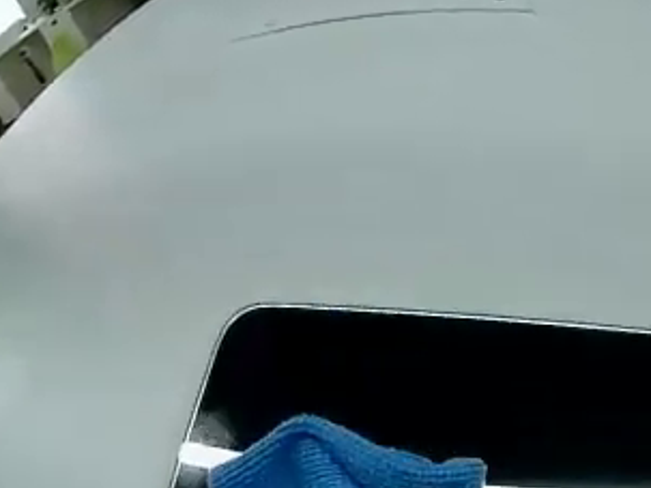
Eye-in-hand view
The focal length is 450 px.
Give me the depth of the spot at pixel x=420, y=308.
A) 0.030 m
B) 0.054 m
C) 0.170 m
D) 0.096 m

C

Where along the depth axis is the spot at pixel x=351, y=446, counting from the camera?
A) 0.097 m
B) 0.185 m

A

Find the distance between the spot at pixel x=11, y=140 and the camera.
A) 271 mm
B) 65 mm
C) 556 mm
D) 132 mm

C

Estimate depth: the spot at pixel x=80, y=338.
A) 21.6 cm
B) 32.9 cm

A

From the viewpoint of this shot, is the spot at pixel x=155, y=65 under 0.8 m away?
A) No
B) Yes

B

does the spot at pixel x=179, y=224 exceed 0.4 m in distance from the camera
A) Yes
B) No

B

